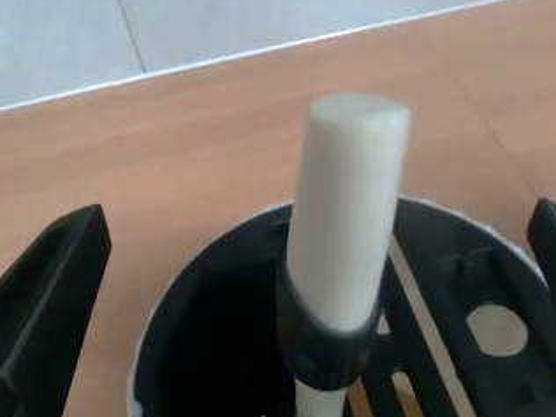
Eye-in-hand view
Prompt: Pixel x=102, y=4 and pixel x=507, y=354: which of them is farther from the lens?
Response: Pixel x=102, y=4

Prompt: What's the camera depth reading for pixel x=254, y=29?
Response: 63.3 centimetres

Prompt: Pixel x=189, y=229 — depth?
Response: 46.6 centimetres

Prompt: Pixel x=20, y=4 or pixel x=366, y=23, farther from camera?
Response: Pixel x=366, y=23

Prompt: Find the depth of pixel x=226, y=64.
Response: 62.9 centimetres

